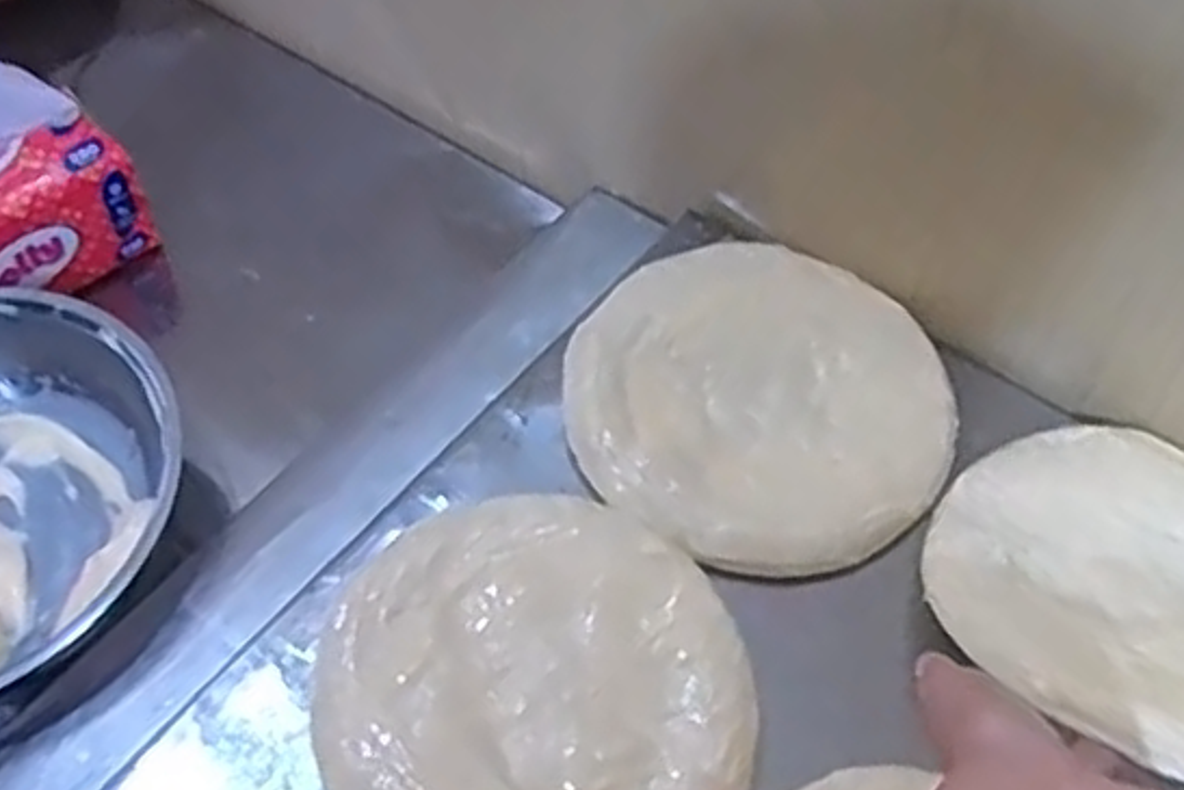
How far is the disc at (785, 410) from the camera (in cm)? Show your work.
Edge pixels: (562, 417), (958, 417)
Real size ≈ 21.3 cm
Size in the image = 958 - 562 = 396 px
Focal length ≈ 1240 px
Depth = focal length · real size / size in the image = 1240 · 21.3 / 396 = 66.7 cm
